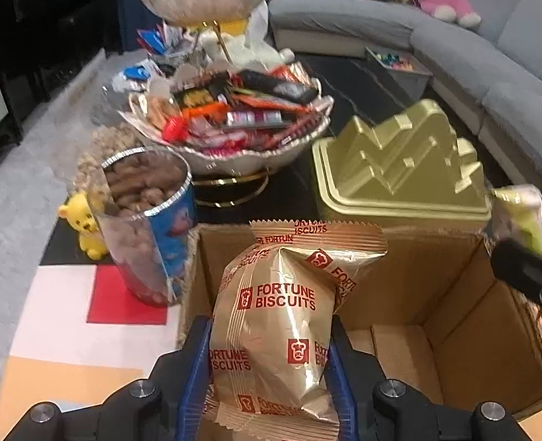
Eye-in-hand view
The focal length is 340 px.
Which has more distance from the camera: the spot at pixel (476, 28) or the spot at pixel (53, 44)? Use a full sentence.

From the camera's viewpoint, the farther of the spot at pixel (53, 44) and the spot at pixel (476, 28) is the spot at pixel (476, 28).

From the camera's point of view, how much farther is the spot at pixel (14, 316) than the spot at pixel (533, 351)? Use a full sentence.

Taking the spot at pixel (533, 351) as the reference, the spot at pixel (14, 316) is farther away by 0.552 metres.

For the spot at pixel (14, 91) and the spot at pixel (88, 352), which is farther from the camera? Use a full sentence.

Of the spot at pixel (14, 91) and the spot at pixel (88, 352), the more remote from the camera is the spot at pixel (14, 91).

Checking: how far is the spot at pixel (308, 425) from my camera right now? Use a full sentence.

From the viewpoint of this photo, the spot at pixel (308, 425) is 0.087 metres away.

